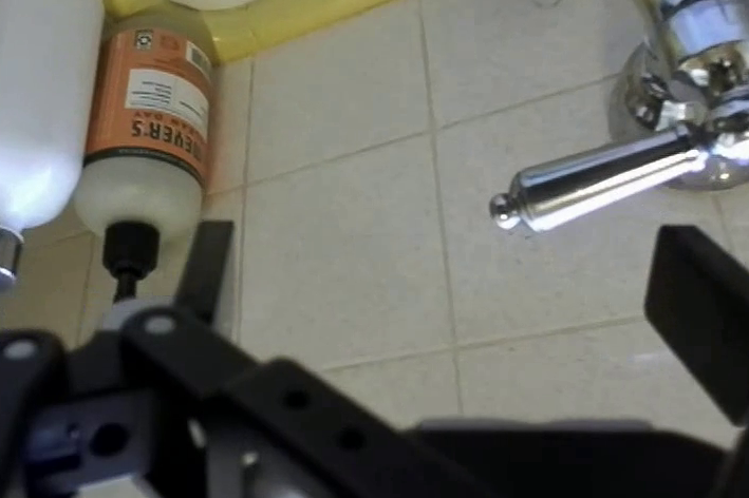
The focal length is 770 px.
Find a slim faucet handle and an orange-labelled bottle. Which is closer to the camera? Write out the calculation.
Slim faucet handle: at (606, 177), depth ≈ 22.4 cm
Orange-labelled bottle: at (157, 106), depth ≈ 40.6 cm
Comparison: 22.4 < 40.6
Closer: slim faucet handle
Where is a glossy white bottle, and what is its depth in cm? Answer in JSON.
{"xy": [29, 85], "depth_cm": 36.6}
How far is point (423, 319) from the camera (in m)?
0.337
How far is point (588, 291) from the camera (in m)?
0.306
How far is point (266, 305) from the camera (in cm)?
38.2
